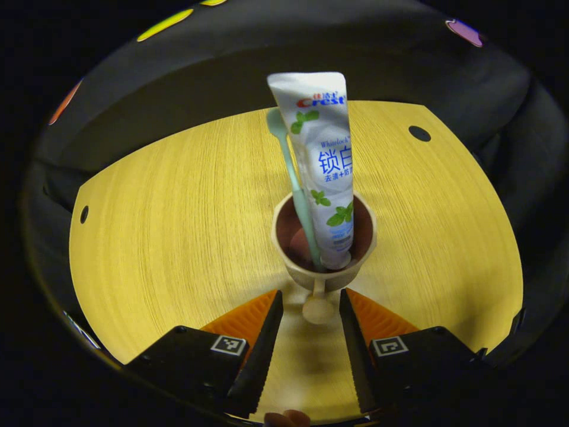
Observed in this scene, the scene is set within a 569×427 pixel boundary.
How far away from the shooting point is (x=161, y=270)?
27.7 centimetres

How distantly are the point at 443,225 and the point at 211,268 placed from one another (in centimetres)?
39.3

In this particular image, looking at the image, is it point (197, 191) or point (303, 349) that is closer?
point (303, 349)

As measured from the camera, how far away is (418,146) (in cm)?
32.1

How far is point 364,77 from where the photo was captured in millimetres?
303

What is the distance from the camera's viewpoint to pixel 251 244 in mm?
277

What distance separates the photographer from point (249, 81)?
0.955ft

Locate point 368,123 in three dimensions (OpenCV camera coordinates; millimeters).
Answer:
(182, -236, 355)

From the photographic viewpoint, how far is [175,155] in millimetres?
382

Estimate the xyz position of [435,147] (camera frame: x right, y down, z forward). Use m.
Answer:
(0.349, -0.187, 0.319)

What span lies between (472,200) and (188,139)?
26.55 inches

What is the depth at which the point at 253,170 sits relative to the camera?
1.089 ft

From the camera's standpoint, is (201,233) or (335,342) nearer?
(335,342)

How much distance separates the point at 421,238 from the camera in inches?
9.37

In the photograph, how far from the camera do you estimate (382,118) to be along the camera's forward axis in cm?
36.1

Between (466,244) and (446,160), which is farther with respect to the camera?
(446,160)

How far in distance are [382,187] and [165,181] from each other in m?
0.44

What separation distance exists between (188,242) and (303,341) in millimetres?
249

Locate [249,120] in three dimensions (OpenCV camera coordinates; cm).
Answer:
(-8.9, -24.5, 39.0)

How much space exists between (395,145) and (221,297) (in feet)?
1.48

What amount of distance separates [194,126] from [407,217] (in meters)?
0.51
